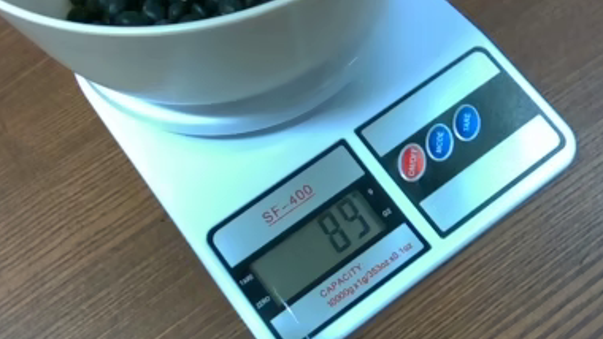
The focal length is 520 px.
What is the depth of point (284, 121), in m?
0.209
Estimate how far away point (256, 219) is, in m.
0.199
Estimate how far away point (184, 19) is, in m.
0.191
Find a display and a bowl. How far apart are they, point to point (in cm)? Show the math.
Display: at (341, 227), depth ≈ 19.8 cm
Bowl: at (221, 59), depth ≈ 14.5 cm
Difference in the image plane ≈ 6.0 cm
Depth difference = 19.8 - 14.5 = 5.3 cm
Total distance = √(difference in the image plane² + depth difference²) = √(6.0² + 5.3²) = 8.0 cm
